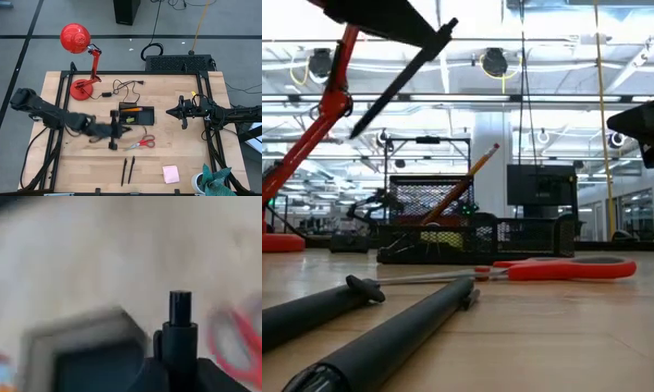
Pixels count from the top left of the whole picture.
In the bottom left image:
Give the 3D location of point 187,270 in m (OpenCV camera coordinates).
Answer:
(0.059, -0.024, 0.381)

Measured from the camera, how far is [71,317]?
1.350 ft

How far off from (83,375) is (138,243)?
169 millimetres

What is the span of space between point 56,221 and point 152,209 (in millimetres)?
152

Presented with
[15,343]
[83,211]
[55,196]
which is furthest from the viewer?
[55,196]

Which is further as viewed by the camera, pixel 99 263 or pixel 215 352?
pixel 99 263

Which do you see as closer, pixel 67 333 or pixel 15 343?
pixel 67 333

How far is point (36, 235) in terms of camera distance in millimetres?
532

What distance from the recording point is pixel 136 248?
43.1 centimetres

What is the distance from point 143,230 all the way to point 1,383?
266 millimetres

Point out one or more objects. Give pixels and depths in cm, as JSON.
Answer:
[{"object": "black pen", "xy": [177, 345], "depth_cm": 9.7}]

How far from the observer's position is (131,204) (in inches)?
19.02

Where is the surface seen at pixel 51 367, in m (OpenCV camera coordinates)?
(-0.081, 0.076, 0.378)

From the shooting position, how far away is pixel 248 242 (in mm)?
368

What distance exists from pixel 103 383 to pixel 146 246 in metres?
0.168

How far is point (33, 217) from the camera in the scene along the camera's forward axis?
56.3 centimetres

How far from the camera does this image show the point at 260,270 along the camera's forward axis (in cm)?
34.4

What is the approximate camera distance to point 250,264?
351mm
